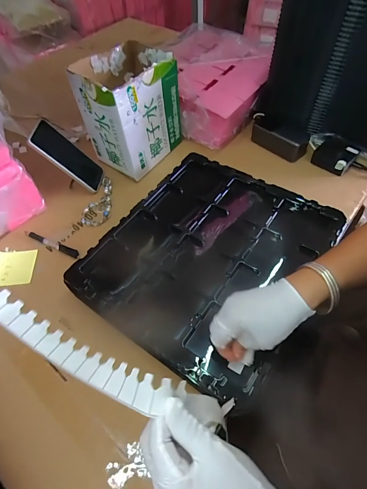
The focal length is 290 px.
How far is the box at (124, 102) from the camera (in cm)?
63.7
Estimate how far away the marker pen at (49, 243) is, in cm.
56.8
